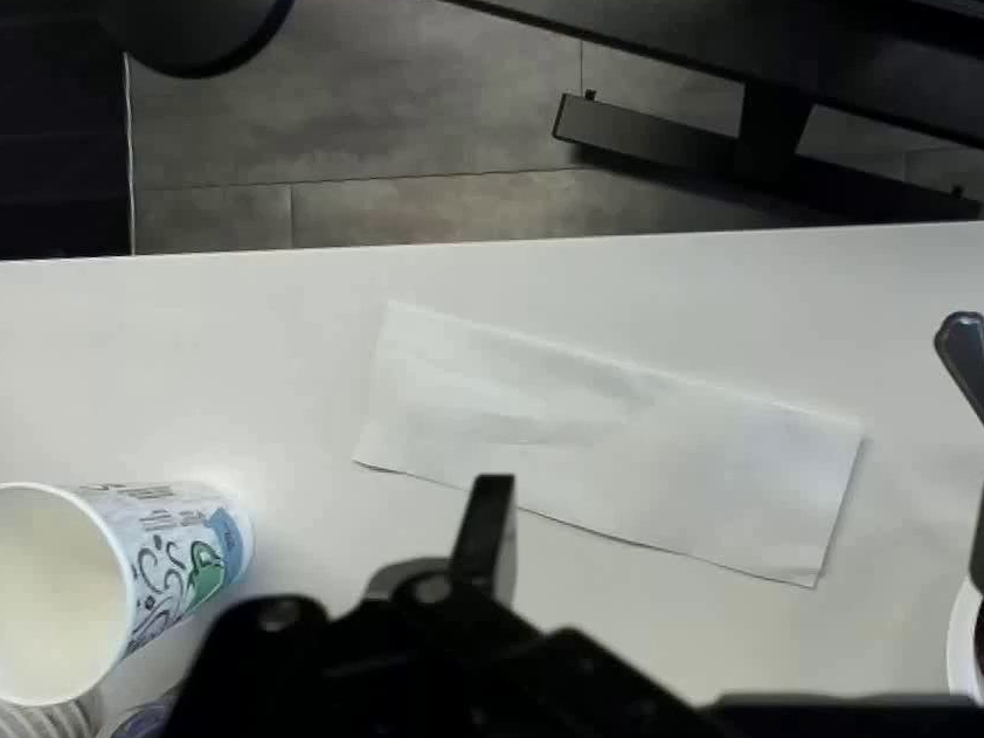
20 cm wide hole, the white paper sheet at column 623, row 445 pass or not yes
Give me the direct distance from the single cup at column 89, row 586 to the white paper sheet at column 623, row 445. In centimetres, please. I'd say 25.9 cm.
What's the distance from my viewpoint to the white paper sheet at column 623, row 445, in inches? Looks like 15.9 in.
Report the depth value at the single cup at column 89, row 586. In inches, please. Maybe 15.9 in.
